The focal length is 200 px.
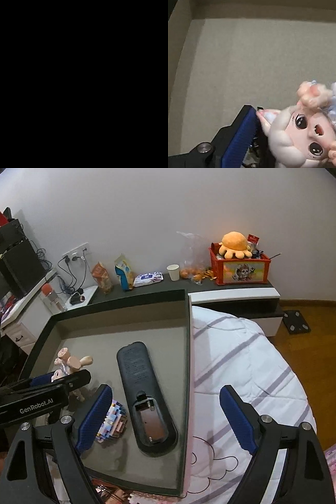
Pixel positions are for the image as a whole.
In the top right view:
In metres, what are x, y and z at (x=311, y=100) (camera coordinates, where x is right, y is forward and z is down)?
(0.029, 0.092, 0.008)

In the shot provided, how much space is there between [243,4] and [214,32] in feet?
0.127

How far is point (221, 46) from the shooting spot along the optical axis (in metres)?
0.171

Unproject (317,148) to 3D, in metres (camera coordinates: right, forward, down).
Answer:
(0.030, 0.090, 0.033)

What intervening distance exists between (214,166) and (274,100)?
81 millimetres

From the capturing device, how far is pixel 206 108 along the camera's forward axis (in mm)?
152

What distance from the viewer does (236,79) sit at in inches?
6.23

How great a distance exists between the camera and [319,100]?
0.090m

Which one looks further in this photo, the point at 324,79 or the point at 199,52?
the point at 199,52

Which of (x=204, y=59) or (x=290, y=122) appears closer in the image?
(x=290, y=122)

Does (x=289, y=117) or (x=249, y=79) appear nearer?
(x=289, y=117)

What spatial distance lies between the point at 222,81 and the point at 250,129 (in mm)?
59

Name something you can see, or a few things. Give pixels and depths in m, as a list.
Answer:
- pink doll figurine (314, 130): 0.091 m
- open grey box (260, 51): 0.166 m

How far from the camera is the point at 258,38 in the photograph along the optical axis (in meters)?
0.171

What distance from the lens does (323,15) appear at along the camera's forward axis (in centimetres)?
17.2

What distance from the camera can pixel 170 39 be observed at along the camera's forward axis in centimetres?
15.1

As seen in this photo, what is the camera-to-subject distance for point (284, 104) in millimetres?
147
